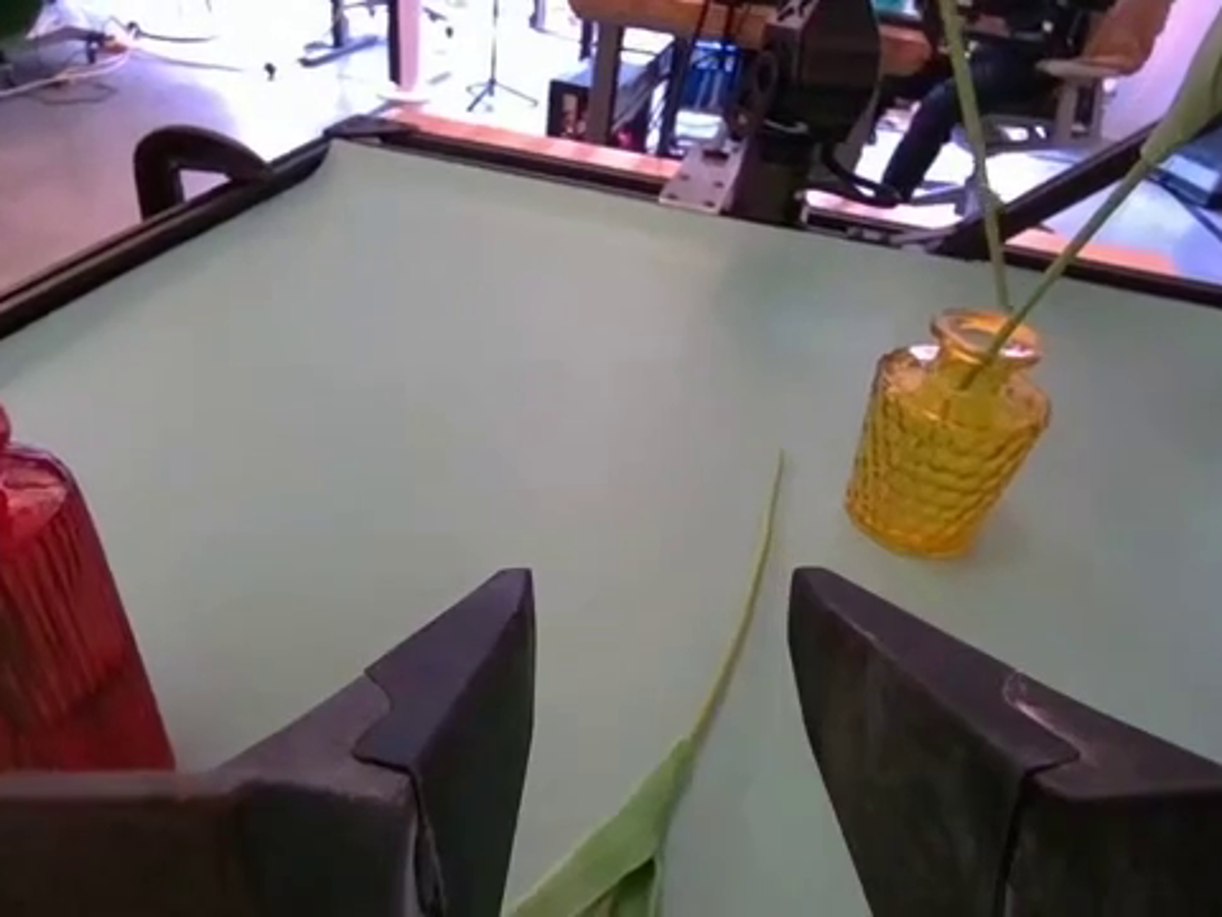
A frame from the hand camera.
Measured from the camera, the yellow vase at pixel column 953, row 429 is 33.2 cm away.
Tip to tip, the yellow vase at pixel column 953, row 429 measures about 10.6 cm.
